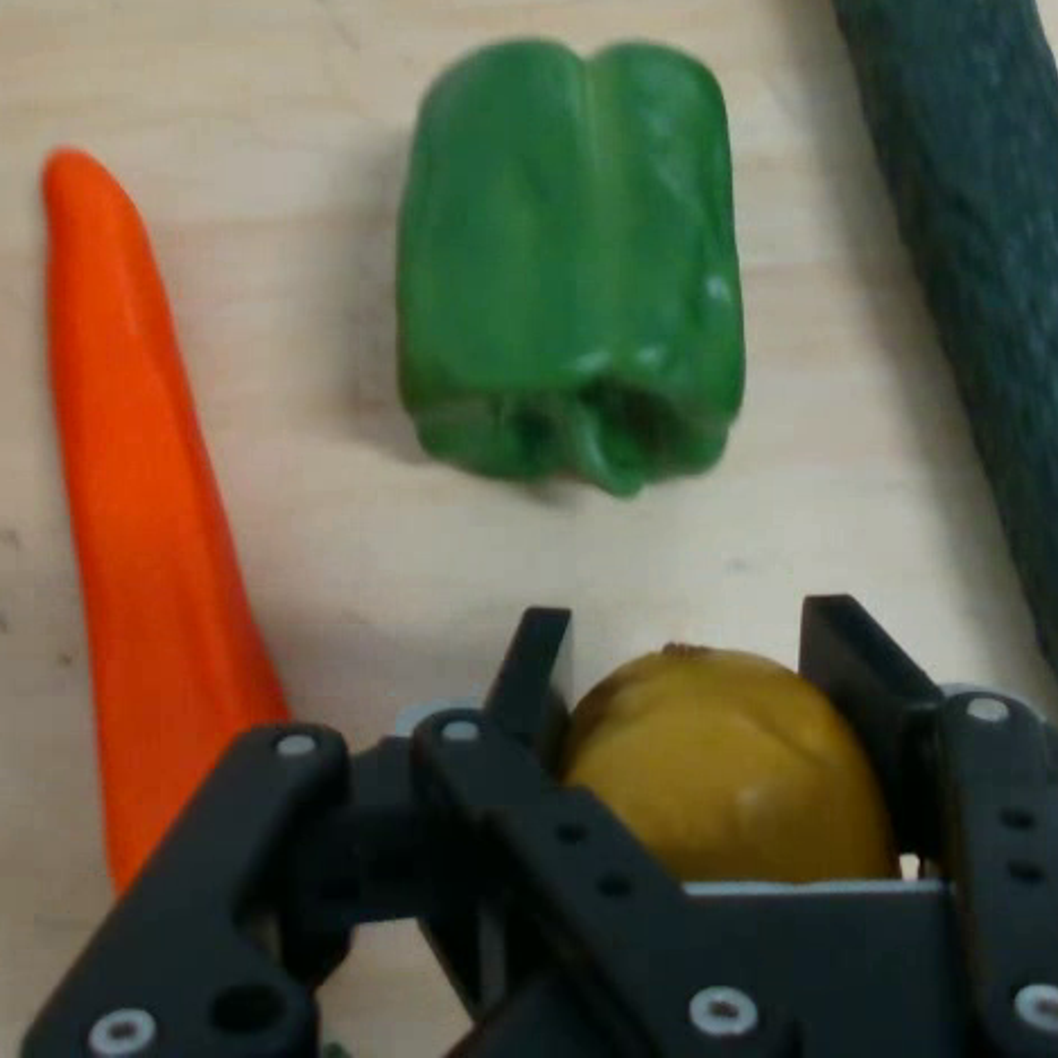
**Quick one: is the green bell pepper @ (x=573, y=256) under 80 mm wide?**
yep

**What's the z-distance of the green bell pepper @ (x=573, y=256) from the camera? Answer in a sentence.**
The distance between the lens and the green bell pepper @ (x=573, y=256) is 0.246 m.

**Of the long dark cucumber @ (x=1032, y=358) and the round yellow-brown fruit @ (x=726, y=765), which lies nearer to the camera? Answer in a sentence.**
Weighing the long dark cucumber @ (x=1032, y=358) against the round yellow-brown fruit @ (x=726, y=765) for camera distance, the nearer is the round yellow-brown fruit.

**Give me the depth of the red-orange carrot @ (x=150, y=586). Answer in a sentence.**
Looking through the camera, the red-orange carrot @ (x=150, y=586) is about 0.260 m away.

